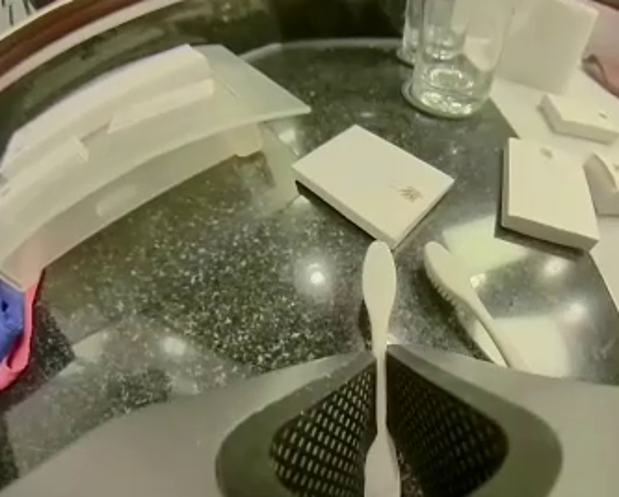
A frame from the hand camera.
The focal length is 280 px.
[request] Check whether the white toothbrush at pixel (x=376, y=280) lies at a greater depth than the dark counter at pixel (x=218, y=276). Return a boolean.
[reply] False
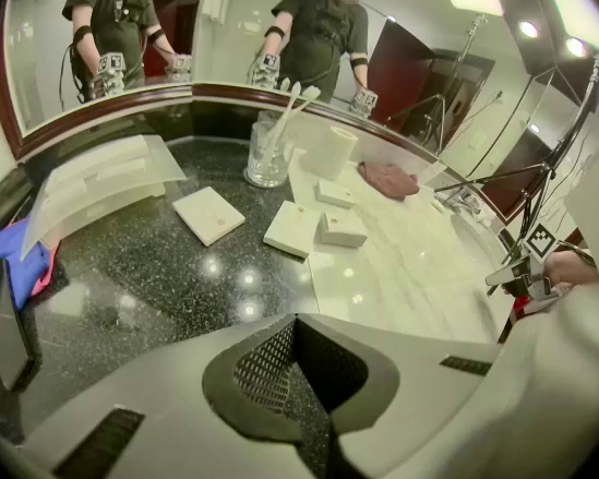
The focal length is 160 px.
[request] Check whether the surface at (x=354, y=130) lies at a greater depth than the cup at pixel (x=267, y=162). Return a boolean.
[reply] True
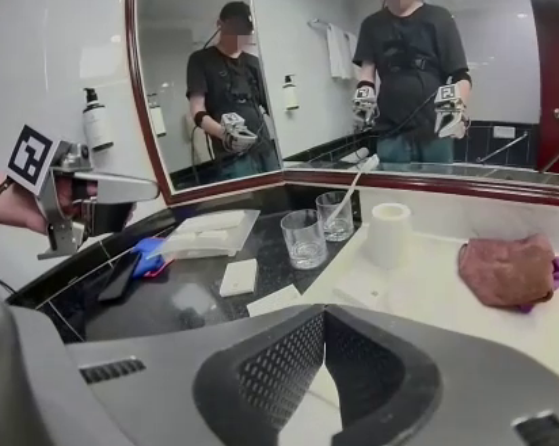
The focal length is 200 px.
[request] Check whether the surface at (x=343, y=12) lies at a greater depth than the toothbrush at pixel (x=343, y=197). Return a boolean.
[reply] True
